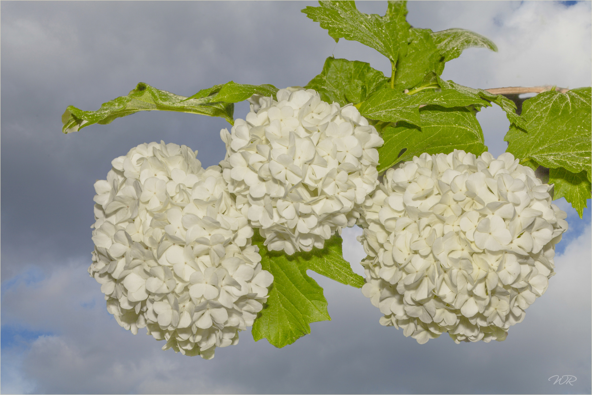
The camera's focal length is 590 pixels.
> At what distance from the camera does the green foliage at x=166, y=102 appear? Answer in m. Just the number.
0.201
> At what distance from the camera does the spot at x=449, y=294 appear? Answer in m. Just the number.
0.180
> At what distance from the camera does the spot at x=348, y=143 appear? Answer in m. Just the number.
0.177
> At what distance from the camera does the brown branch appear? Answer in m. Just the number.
0.241
